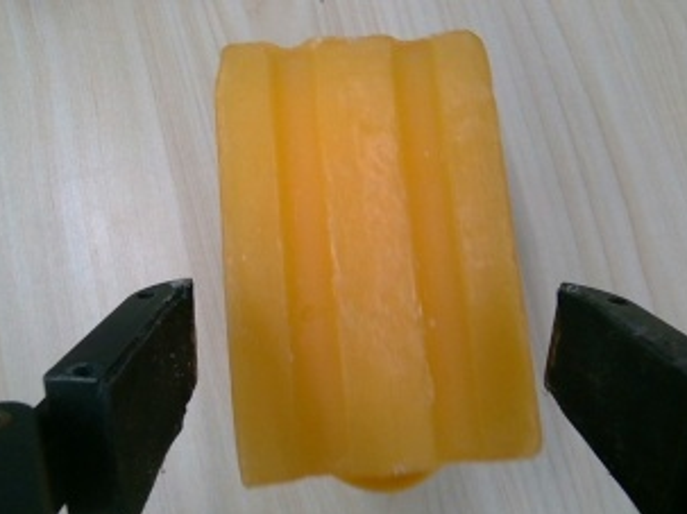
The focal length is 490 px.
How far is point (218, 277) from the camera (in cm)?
20.1
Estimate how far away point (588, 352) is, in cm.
8.5
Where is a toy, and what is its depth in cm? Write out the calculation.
Pixel: (370, 247)
Endpoints: (226, 273), (516, 254)
Size in the image = √((516 - 226)² + (273 - 254)²) = 291 px
Physical size ≈ 6.8 cm
Depth = focal length × physical size / size in the image = 490 × 6.8 / 291 = 11.5 cm
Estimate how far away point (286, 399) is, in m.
0.113
